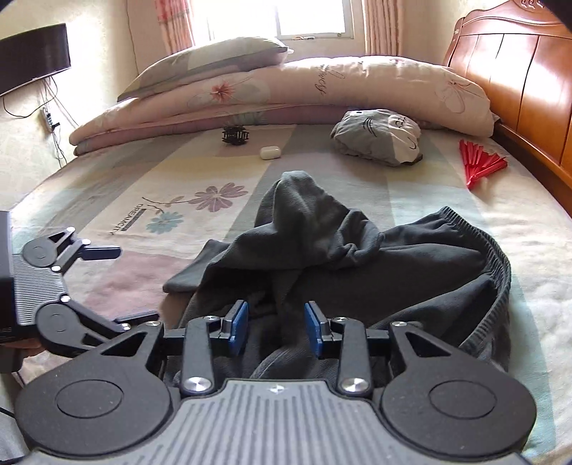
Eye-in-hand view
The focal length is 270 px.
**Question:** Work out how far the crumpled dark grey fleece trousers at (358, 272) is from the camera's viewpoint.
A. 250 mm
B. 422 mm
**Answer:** A. 250 mm

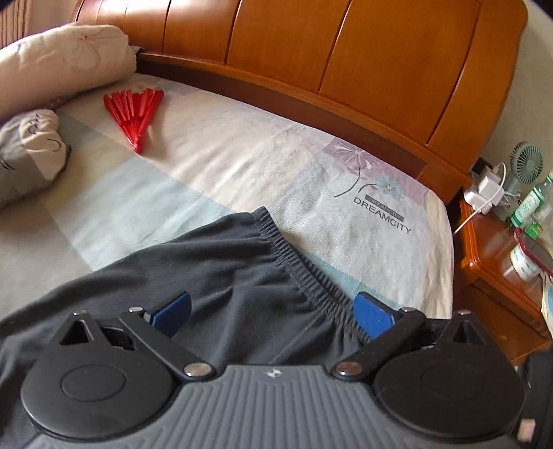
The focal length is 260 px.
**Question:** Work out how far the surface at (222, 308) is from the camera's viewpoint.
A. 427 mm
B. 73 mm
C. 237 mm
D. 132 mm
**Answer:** C. 237 mm

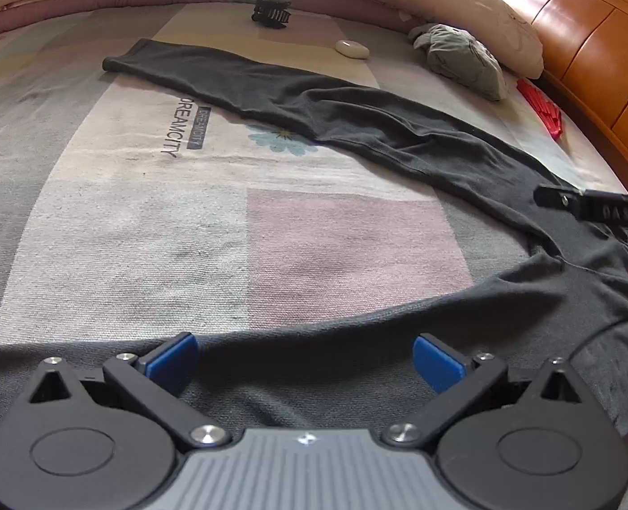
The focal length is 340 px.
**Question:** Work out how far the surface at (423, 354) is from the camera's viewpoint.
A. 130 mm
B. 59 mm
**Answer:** A. 130 mm

